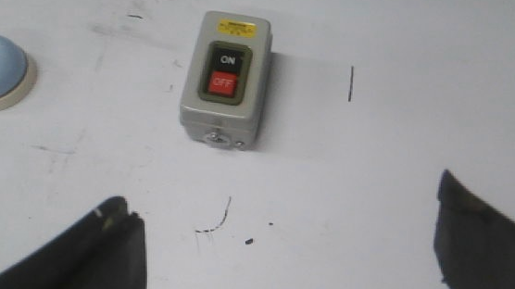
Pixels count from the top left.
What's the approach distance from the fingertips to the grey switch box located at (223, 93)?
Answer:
around 211 mm
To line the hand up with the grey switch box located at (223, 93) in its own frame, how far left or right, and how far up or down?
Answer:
44 mm to the left, 39 mm down
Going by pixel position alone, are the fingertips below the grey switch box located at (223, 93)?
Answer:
yes
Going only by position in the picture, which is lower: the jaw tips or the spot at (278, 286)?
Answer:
the spot at (278, 286)
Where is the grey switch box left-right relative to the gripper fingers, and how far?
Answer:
44 mm to the left
